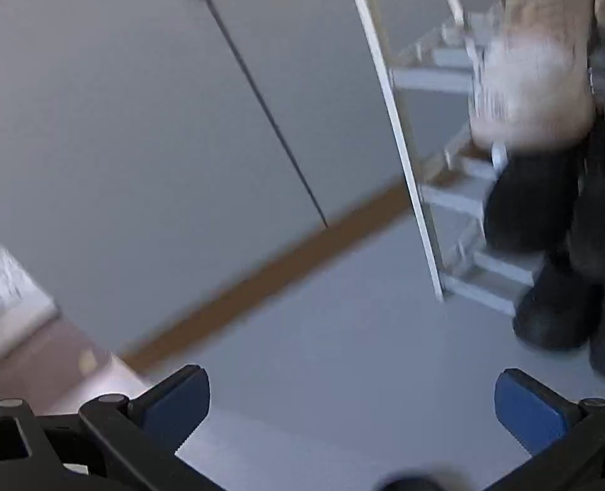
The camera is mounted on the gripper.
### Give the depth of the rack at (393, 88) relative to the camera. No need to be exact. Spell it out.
Twenty-one inches.

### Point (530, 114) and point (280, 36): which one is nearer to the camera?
Point (530, 114).

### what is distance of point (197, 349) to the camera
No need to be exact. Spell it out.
Thirty-six inches.

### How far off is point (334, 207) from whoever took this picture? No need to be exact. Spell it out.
Thirty-four inches.

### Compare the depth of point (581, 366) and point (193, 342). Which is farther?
Point (193, 342).

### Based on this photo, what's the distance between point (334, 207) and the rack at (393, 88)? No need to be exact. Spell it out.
Thirteen inches.

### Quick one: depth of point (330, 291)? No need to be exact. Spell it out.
Thirty-four inches.

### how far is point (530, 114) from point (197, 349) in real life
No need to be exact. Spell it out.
Thirty-one inches.

